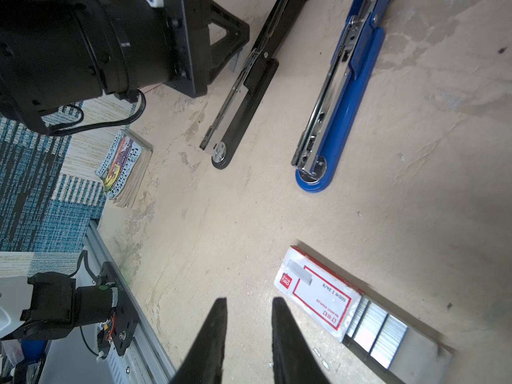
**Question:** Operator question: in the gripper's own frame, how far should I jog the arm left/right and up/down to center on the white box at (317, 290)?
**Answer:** 5.9 centimeters to the right and 6.5 centimeters down

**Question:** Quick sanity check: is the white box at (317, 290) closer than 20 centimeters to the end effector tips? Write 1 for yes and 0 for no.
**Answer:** 1

